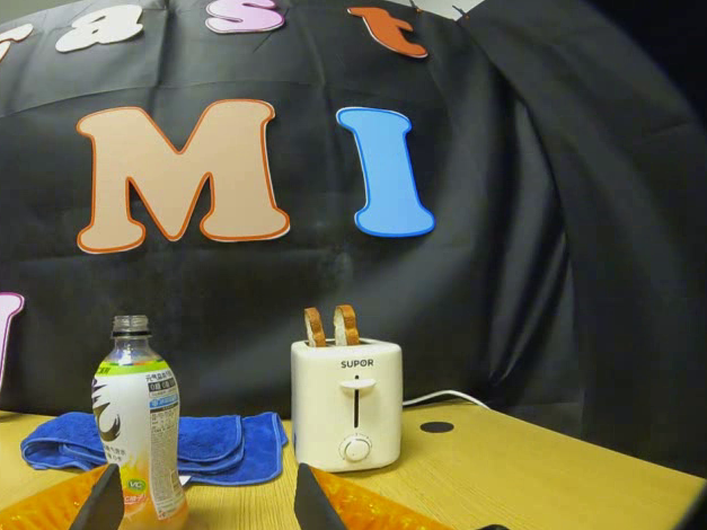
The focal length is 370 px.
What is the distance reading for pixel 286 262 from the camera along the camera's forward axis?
0.62m

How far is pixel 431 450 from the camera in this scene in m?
0.45

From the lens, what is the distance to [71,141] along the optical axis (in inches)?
19.90

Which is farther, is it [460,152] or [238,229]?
[460,152]

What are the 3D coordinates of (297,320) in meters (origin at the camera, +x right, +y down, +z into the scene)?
(-0.097, 0.110, 0.618)

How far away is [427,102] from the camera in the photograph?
0.83m

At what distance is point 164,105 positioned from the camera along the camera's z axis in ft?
1.87

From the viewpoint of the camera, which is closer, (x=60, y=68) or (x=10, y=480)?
(x=10, y=480)

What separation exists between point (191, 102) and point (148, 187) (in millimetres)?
226

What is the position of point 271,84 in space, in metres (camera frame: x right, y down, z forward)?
(-0.131, -0.435, 0.664)

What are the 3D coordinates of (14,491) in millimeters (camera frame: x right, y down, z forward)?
(-332, 271, 175)

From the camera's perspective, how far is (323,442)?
365 millimetres

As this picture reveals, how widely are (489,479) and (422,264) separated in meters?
0.46

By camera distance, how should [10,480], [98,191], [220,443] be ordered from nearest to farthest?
1. [10,480]
2. [220,443]
3. [98,191]

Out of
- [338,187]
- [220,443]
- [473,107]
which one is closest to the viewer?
[220,443]

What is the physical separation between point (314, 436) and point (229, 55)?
2.684 feet

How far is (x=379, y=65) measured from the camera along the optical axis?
79.5cm

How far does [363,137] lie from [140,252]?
506 mm

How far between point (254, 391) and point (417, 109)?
2.598ft

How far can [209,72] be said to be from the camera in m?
0.62

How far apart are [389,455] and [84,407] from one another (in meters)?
0.54

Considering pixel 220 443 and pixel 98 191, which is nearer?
pixel 220 443

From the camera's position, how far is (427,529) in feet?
0.28
